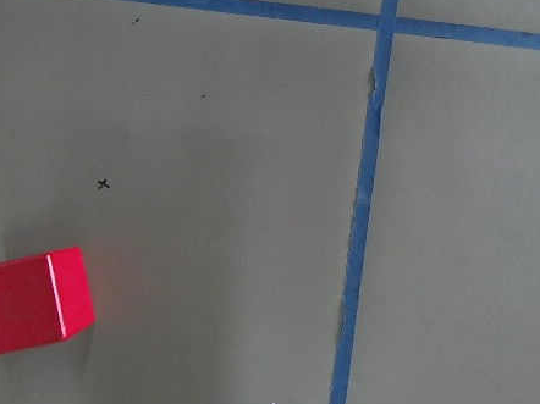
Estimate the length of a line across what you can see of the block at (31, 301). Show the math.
Actual span: about 4.8 cm
Edges: (22, 259), (40, 344)
Span in the image = sqrt((40 - 22)^2 + (344 - 259)^2) = 87 px
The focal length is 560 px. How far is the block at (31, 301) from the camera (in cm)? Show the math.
Depth = focal length * actual span / span in the image = 560 * 4.8 / 87 = 30.9 cm
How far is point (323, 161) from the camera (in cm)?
35.8
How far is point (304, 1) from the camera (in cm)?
35.9
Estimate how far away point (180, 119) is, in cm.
36.1
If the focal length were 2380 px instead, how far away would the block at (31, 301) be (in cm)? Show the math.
Depth = focal length * actual span / span in the image = 2380 * 4.8 / 87 = 131.3 cm
